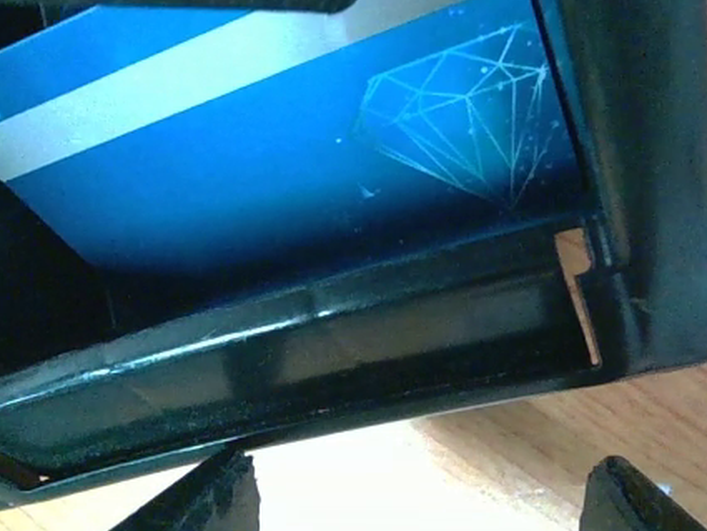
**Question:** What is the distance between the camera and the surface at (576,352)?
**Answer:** The depth of the surface at (576,352) is 7.5 cm.

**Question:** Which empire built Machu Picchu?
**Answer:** The Inca Empire.

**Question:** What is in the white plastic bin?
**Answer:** The bin is black, not white; a blue card is in it.

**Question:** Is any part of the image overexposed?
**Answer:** Yes, the bottom centre is washed out.

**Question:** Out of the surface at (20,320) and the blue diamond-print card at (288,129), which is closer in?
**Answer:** Between the surface at (20,320) and the blue diamond-print card at (288,129), the one that comes first in depth is the blue diamond-print card at (288,129).

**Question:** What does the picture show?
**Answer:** A close-up of a black plastic bin on a wood-grain surface, holding a blue card with a pale stripe and a line-drawn diamond, with dark gripper fingertips at the bottom edge.

